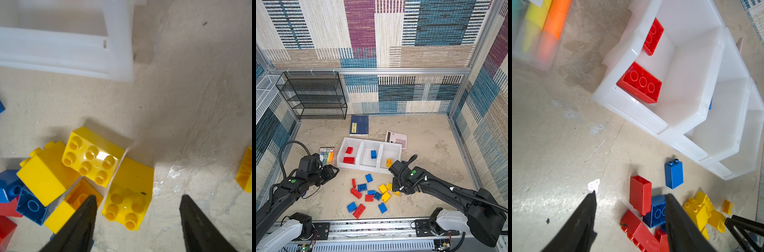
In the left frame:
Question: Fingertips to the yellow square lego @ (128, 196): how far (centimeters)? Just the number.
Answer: 1.1

